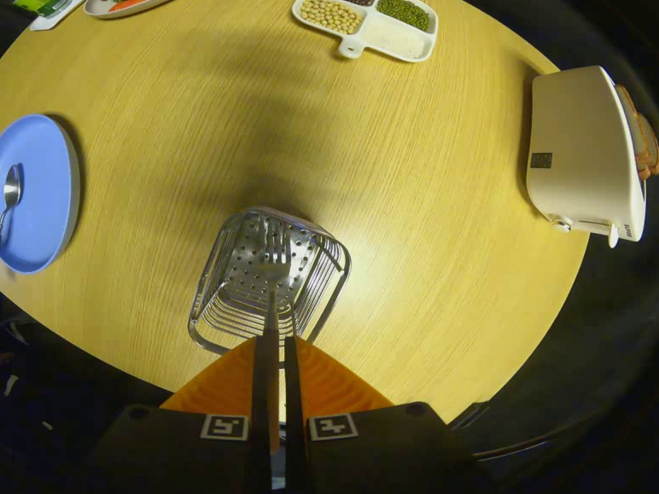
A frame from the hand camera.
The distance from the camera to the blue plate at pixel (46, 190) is 0.186m.
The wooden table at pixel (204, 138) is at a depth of 0.215m.
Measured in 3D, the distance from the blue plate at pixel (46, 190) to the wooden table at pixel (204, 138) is 0.212m.
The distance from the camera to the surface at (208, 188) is 0.224m.
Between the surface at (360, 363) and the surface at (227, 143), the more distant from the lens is the surface at (360, 363).
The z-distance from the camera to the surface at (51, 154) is 0.177m.
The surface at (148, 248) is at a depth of 0.226m.
